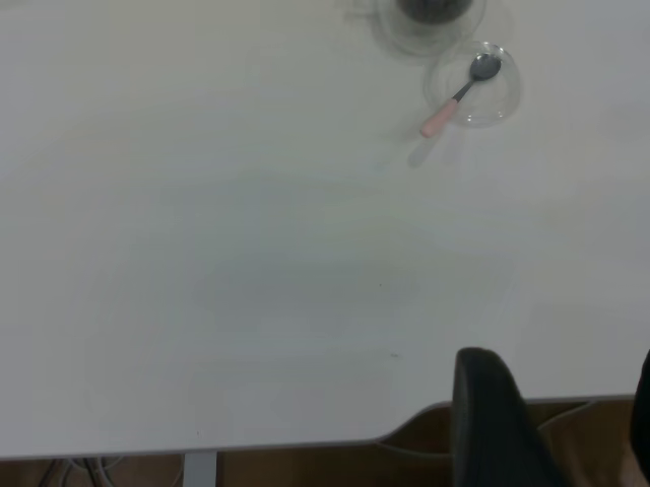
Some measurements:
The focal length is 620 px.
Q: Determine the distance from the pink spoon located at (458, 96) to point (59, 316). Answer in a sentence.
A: A string stretched from the pink spoon located at (458, 96) to point (59, 316) would measure 39.2 cm.
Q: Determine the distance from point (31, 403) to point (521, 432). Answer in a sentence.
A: A string stretched from point (31, 403) to point (521, 432) would measure 45.6 cm.
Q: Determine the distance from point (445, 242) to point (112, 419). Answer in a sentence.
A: A string stretched from point (445, 242) to point (112, 419) would measure 29.2 cm.
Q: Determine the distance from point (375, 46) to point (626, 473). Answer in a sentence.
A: A string stretched from point (375, 46) to point (626, 473) would measure 99.9 cm.
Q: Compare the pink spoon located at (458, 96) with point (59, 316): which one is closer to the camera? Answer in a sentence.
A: Out of the pink spoon located at (458, 96) and point (59, 316), closest to the camera is point (59, 316).
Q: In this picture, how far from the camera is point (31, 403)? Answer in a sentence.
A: Relative to the camera, point (31, 403) sits at a depth of 46.4 cm.
